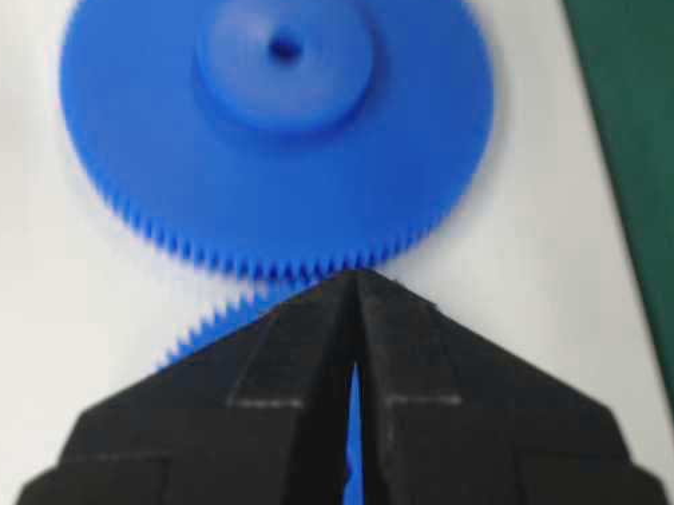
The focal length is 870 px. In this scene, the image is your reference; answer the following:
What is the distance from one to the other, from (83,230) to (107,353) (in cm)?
4.6

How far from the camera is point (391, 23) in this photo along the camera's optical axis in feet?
1.106

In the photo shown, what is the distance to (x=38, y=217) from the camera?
308 mm

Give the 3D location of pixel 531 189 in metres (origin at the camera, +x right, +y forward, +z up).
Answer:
(0.074, 0.332, 0.024)

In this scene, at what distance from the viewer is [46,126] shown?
321 millimetres

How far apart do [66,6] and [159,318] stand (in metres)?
0.133

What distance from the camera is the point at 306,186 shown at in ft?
1.007

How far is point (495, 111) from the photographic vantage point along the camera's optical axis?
0.342 m

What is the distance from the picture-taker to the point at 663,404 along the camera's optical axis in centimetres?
30.6

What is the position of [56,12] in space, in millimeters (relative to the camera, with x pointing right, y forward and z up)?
(-108, 339, 92)

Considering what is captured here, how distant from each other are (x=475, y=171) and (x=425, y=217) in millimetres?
29

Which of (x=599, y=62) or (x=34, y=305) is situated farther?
(x=599, y=62)

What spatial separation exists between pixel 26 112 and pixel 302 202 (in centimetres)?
10.9

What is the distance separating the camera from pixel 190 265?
1.004ft

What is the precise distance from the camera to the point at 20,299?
296 mm

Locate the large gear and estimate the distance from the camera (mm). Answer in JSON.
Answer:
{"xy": [278, 99], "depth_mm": 308}
